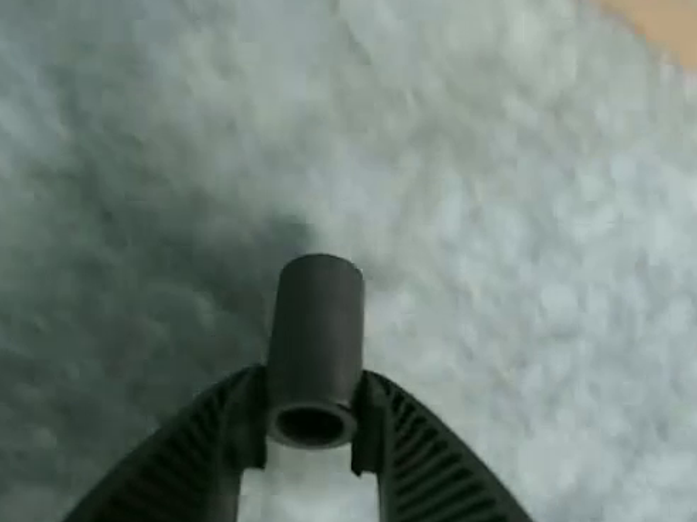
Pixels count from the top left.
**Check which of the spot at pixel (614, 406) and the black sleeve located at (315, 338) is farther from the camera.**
The spot at pixel (614, 406)

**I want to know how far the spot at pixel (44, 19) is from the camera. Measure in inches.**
About 6.4 inches

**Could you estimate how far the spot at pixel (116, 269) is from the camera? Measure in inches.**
About 5.9 inches

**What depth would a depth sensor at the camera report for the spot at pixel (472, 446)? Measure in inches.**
About 6.5 inches

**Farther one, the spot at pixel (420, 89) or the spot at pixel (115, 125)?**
The spot at pixel (420, 89)

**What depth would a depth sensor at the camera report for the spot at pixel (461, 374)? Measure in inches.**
About 6.6 inches

